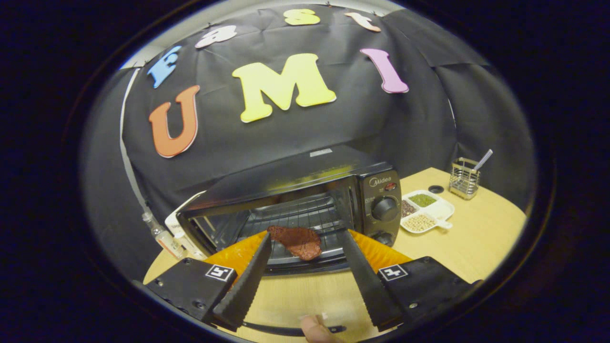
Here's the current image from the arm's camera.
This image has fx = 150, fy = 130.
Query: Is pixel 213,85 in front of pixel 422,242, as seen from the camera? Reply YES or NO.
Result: NO
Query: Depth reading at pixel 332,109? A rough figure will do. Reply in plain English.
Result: Seen from the camera, pixel 332,109 lies at a depth of 51 centimetres.
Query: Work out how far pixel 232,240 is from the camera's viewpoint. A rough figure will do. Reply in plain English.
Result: The camera sees pixel 232,240 at a depth of 27 centimetres.
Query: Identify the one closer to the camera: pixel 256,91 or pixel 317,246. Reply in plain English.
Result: For pixel 256,91 versus pixel 317,246, closer to the camera is pixel 317,246.
